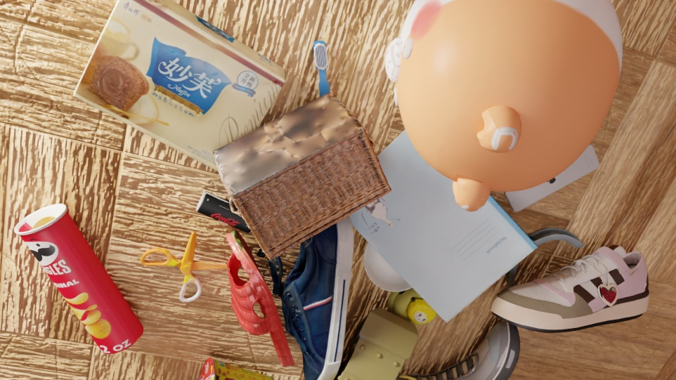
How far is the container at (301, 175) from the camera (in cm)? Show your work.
Edges: (234, 206), (366, 132)
True size across the view ≈ 19.3 cm
Size in pixels = √((366 − 234)² + (206 − 132)²) = 151 px
Focal length ≈ 640 px
Distance from the camera = focal length × true size / size in pixels = 640 × 19.3 / 151 = 81.8 cm
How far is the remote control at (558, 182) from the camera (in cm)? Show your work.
Edges: (509, 204), (596, 155)
True size across the view ≈ 15.1 cm
Size in pixels = √((596 − 509)² + (204 − 155)²) = 100 px
Distance from the camera = focal length × true size / size in pixels = 640 × 15.1 / 100 = 96.6 cm
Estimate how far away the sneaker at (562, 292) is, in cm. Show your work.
Edges: (491, 307), (648, 277)
True size across the view ≈ 25.0 cm
Size in pixels = √((648 − 491)² + (307 − 277)²) = 160 px
Distance from the camera = focal length × true size / size in pixels = 640 × 25.0 / 160 = 100.0 cm
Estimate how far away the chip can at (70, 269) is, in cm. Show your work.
Edges: (35, 212), (131, 346)
True size across the view ≈ 23.3 cm
Size in pixels = √((131 − 35)² + (346 − 212)²) = 165 px
Distance from the camera = focal length × true size / size in pixels = 640 × 23.3 / 165 = 90.4 cm
